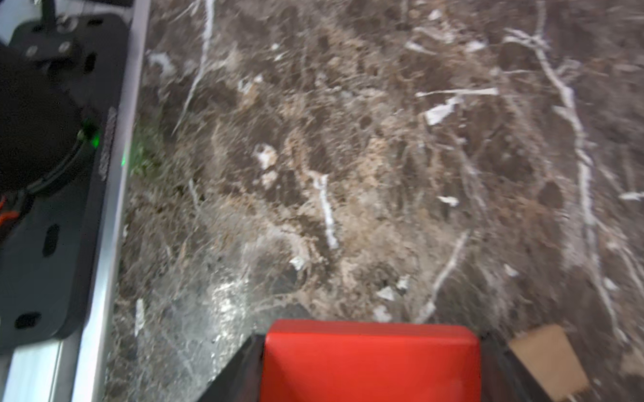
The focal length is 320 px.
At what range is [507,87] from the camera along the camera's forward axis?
0.661 ft

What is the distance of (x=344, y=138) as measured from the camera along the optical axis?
203 mm

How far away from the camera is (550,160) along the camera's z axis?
0.595ft

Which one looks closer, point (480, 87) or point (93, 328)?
point (93, 328)

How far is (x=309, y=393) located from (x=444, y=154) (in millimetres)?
151

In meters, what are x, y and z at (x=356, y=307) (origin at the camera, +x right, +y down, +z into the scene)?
(0.019, 0.050, 0.170)

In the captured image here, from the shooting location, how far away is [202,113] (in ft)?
0.723

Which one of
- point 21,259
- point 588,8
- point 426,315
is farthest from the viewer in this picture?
point 588,8

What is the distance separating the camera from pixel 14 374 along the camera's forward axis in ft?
0.595

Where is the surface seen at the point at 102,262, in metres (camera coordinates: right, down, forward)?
(-0.113, 0.029, 0.194)

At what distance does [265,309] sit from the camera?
0.176m

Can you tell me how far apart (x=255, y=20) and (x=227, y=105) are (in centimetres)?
7.3

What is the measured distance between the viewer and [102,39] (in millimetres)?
236

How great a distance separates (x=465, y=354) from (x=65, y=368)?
0.611 feet

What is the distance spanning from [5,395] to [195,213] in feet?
0.345

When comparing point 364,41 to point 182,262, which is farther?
point 364,41

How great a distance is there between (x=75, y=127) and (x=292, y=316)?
153 mm

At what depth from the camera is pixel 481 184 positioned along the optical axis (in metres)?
0.182

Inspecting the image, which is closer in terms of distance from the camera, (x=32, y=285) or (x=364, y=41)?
(x=32, y=285)

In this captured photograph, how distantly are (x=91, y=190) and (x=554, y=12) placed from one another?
33.4cm

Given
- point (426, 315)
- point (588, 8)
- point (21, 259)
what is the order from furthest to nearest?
point (588, 8) > point (21, 259) > point (426, 315)

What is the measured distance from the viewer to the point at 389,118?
8.01 inches

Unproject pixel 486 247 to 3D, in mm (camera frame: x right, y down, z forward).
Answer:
(92, 24, 170)
